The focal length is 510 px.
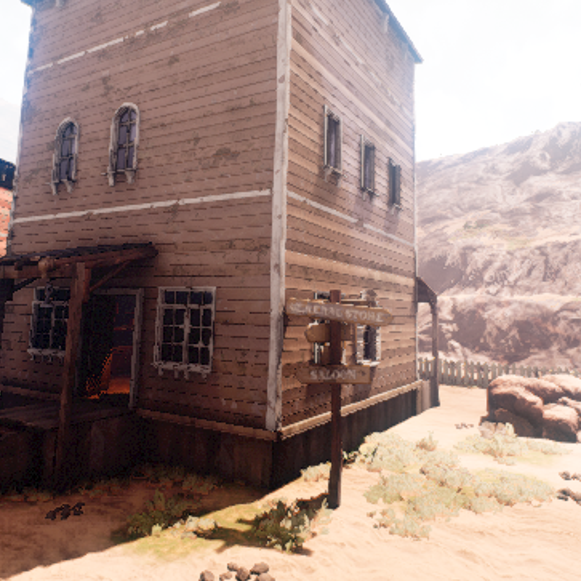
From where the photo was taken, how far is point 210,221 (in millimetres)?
9520

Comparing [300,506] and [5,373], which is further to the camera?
[5,373]

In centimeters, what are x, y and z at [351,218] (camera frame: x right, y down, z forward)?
(135, -166, 1141)

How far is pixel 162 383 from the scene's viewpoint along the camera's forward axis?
989cm

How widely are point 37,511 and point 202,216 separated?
5348 millimetres

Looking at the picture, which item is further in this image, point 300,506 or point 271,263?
point 271,263

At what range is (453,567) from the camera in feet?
21.1

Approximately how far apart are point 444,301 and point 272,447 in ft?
67.3

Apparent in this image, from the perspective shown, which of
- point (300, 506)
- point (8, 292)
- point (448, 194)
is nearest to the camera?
point (300, 506)

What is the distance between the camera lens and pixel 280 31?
8899 mm

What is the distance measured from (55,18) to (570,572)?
15.2 m

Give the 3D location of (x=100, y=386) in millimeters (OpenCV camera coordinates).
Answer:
(-4390, 2138, 11942)

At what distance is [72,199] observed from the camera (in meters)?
11.6

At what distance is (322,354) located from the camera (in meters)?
7.83

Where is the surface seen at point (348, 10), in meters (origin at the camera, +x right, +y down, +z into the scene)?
(1.35, -6.59, 11.38)

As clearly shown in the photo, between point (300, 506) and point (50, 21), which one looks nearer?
point (300, 506)

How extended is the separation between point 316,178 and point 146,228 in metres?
3.61

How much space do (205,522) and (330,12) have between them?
9940 millimetres

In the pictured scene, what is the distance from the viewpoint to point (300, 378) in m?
8.31

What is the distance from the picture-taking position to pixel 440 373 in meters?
21.4

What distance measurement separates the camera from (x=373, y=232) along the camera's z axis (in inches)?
498

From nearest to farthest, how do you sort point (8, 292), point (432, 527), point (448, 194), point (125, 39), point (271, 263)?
1. point (432, 527)
2. point (271, 263)
3. point (8, 292)
4. point (125, 39)
5. point (448, 194)

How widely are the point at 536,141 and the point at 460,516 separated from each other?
50.0 metres
